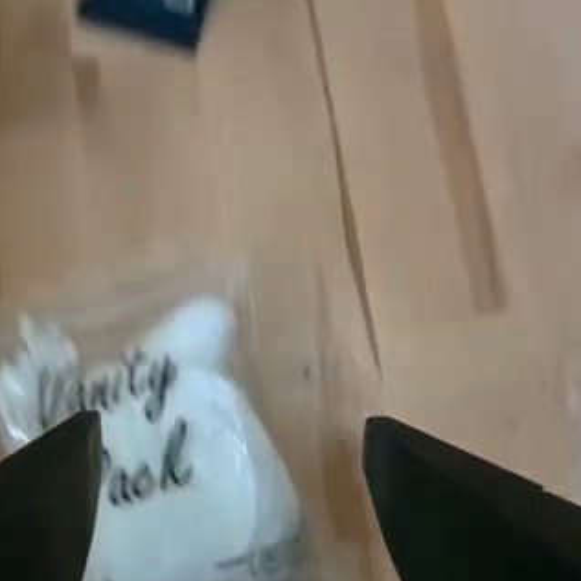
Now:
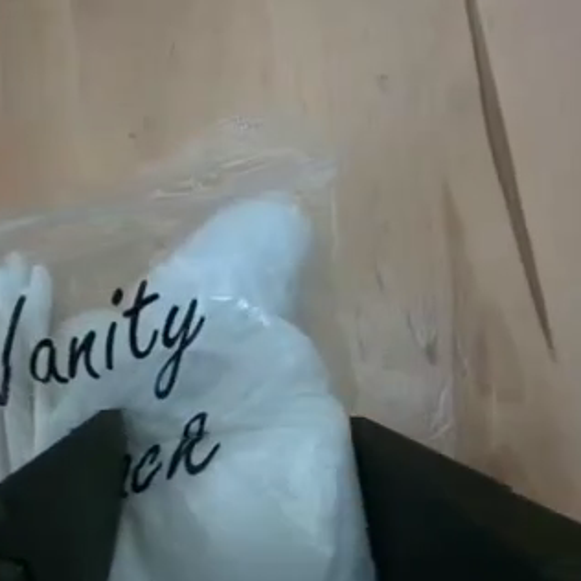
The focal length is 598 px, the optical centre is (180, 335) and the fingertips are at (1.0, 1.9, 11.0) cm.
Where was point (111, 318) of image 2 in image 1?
[117, 371]
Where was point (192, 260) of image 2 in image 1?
[165, 336]
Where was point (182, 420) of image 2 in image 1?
[166, 435]
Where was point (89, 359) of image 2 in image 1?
[103, 396]
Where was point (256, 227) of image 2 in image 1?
[202, 318]
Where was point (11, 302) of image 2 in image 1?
[56, 361]
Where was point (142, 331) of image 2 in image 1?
[136, 380]
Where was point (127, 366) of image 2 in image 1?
[127, 401]
